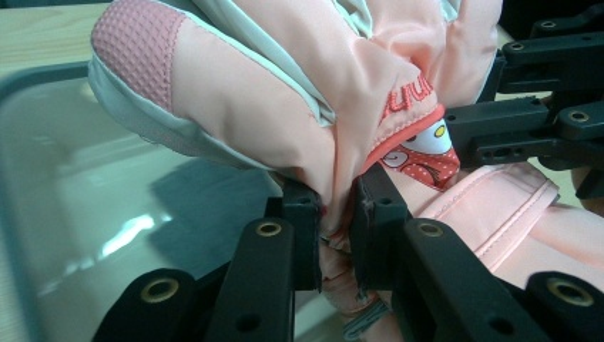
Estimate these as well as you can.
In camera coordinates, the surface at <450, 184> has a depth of 10.3cm.
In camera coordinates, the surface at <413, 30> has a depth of 8.9cm.
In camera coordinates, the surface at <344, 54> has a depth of 7.9cm.
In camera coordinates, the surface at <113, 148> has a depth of 27.1cm.
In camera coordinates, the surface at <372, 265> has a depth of 7.9cm.
